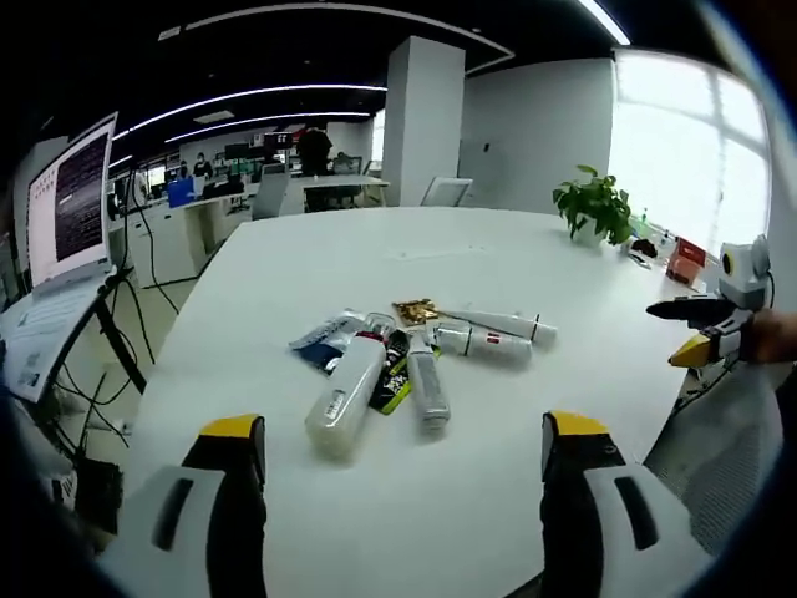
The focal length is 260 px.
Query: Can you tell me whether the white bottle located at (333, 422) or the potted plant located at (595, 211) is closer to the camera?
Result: The white bottle.
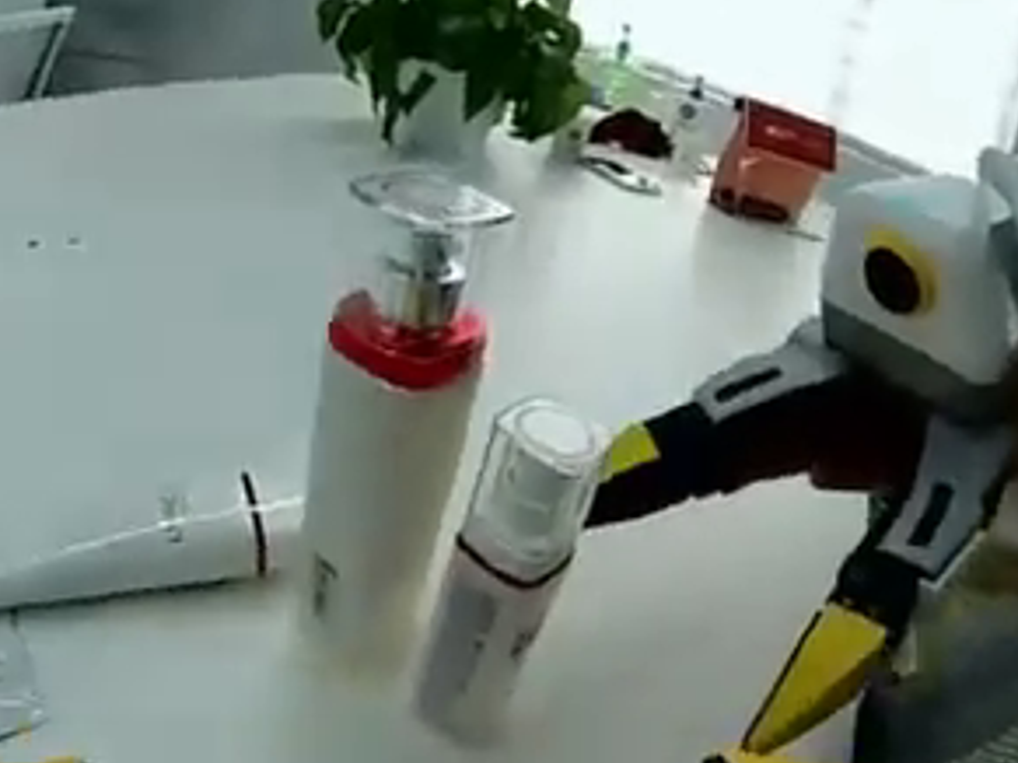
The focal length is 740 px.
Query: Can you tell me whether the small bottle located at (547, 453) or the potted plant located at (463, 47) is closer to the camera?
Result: The small bottle.
